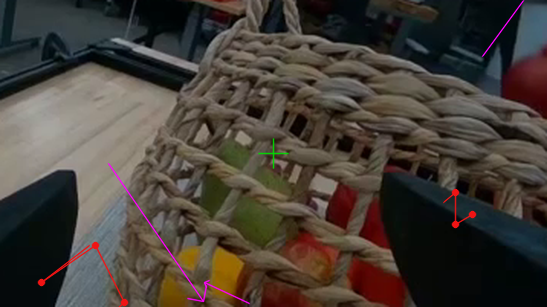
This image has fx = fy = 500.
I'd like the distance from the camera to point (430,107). The image puts point (430,107) at a depth of 18.7 centimeters.
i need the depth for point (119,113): The z-distance from the camera to point (119,113) is 65.1 centimeters.
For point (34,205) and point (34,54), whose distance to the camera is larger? From the camera's viewpoint, the farther of point (34,205) and point (34,54) is point (34,54).
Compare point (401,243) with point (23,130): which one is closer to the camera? When point (401,243) and point (23,130) are compared by distance to the camera, the closer is point (401,243).
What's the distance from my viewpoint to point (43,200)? Along the camera's viewing axis, point (43,200) is 8.3 centimeters out.
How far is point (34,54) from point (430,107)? The real-world distance between point (34,54) and point (430,107) is approximately 346.9 centimeters.
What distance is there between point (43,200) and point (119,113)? The 3D distance between point (43,200) and point (119,113) comes to 59.6 centimeters.
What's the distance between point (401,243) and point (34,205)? Point (401,243) and point (34,205) sit about 7.0 centimeters from each other.
